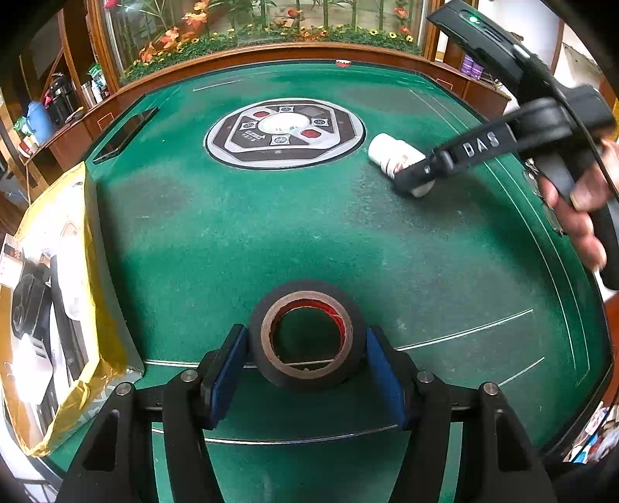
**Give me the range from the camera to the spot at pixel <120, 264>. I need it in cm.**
~15.6 centimetres

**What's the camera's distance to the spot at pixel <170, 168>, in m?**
~0.216 metres

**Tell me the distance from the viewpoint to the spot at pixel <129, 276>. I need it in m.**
~0.150 metres

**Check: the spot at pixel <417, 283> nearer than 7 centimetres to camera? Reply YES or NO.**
NO

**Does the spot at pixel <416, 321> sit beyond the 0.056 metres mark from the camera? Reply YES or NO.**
YES

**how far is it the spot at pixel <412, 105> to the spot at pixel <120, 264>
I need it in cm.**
~45.9 centimetres

